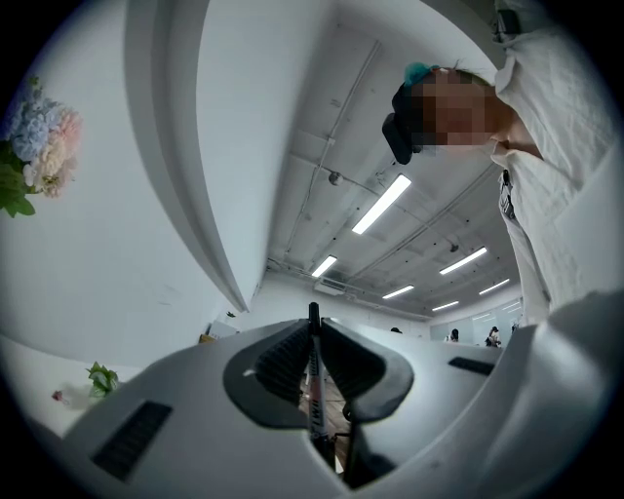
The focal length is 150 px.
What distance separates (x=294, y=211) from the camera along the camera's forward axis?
109.98 inches

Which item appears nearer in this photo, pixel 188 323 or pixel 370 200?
pixel 188 323

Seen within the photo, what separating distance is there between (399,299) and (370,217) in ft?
15.87

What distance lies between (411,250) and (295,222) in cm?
282.4

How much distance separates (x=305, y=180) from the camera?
221.0cm

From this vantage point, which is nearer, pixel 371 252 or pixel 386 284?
pixel 371 252

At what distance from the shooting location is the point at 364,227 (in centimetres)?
235.1

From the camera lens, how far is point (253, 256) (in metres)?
2.23

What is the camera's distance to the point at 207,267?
111.8 centimetres

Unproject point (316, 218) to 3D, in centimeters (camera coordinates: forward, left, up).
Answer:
(291.9, -8.2, 61.7)

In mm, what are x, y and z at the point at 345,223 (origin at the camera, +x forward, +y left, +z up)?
(2973, -685, 534)

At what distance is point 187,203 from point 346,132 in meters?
1.84

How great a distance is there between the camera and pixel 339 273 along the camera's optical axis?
4662 mm

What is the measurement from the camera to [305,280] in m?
5.14

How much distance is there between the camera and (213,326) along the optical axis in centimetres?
142.1

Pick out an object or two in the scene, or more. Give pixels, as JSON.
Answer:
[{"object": "pen", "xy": [315, 390]}]

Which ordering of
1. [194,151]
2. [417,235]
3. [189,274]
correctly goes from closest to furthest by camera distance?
[194,151] < [189,274] < [417,235]

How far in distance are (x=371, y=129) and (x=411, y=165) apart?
748 mm
